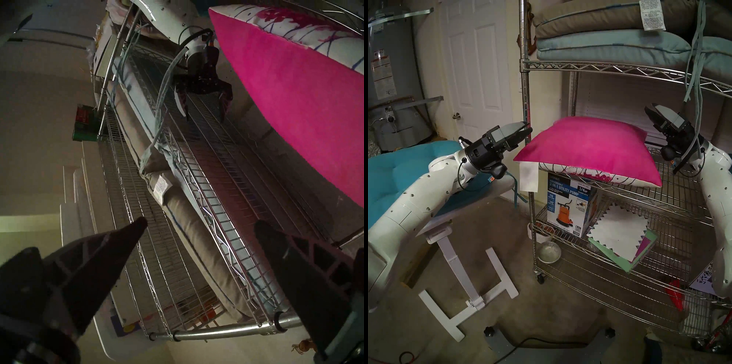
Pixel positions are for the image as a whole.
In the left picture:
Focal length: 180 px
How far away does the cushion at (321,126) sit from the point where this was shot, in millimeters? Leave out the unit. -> 136
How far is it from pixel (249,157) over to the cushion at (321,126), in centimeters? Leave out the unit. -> 52.1
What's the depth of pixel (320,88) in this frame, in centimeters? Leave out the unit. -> 12.5
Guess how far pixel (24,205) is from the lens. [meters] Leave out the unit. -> 1.551
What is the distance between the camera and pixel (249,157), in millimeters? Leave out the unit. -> 640
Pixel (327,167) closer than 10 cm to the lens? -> no
